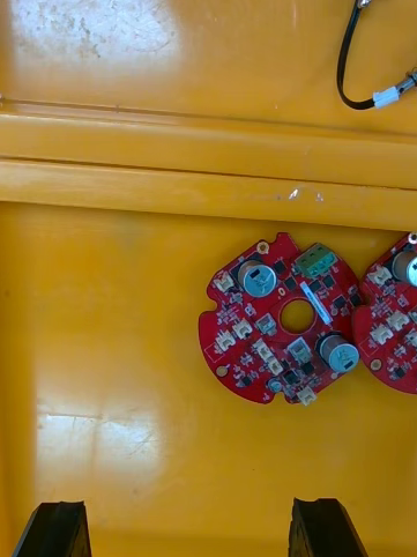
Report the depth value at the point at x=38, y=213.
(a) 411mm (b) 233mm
b
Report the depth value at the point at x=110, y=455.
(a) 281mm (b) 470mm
a
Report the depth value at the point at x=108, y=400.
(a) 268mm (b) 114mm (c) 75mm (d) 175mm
a
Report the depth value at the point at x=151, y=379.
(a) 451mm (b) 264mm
b
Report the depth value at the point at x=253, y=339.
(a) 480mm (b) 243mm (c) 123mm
b
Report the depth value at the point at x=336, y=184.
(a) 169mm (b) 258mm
a
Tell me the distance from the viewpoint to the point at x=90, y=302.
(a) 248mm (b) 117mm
a
